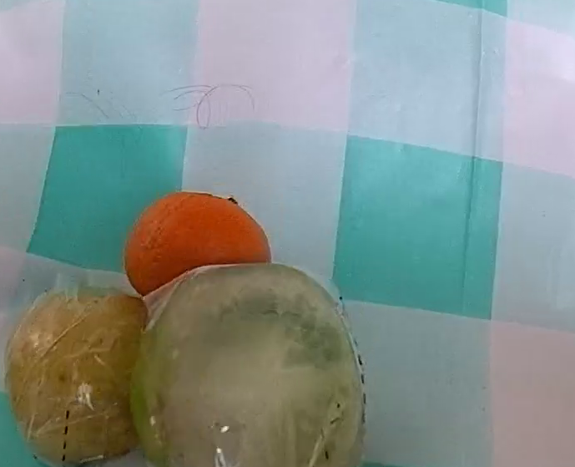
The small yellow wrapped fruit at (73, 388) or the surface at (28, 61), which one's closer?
The small yellow wrapped fruit at (73, 388).
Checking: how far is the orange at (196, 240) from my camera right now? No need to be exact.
14 centimeters.
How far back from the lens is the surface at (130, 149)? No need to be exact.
18 centimeters.
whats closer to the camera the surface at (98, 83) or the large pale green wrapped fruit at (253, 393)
The large pale green wrapped fruit at (253, 393).
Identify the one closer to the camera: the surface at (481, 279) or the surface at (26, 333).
The surface at (26, 333).
